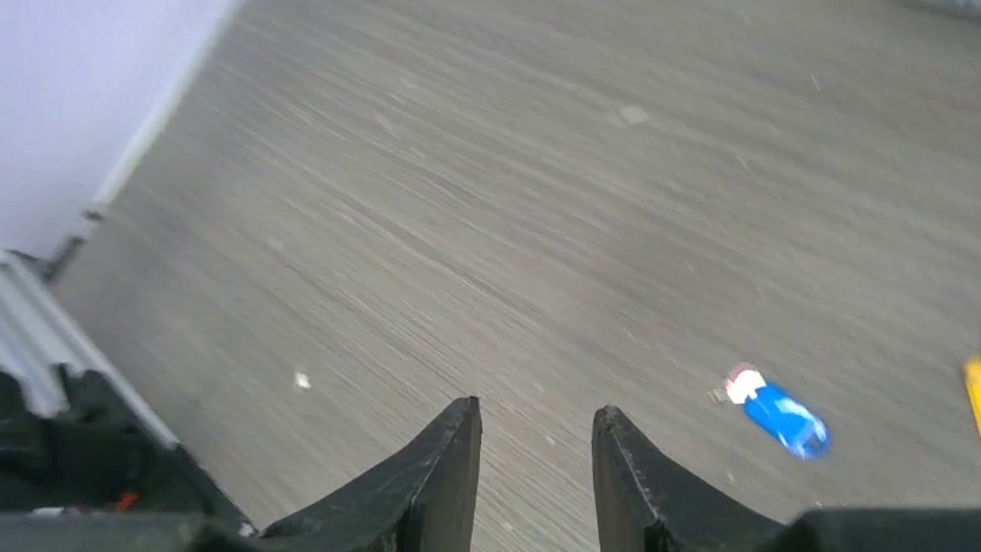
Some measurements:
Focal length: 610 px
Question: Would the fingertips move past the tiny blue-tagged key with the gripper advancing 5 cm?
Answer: Nope

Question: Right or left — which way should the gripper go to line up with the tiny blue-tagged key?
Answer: Right

